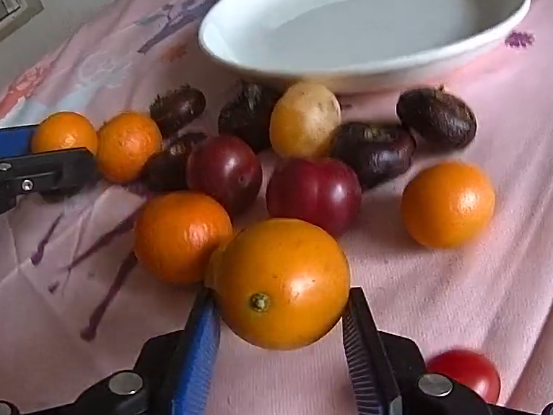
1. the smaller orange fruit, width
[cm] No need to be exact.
3
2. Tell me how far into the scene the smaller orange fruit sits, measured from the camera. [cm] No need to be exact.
10
